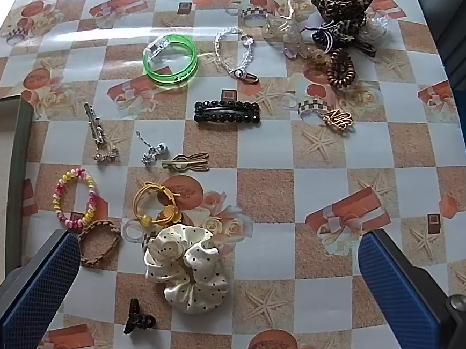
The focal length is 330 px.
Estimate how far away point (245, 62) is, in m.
0.443
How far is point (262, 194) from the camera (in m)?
0.372
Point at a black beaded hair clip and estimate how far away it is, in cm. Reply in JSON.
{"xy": [216, 110], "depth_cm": 41.1}
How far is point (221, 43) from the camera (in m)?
0.461
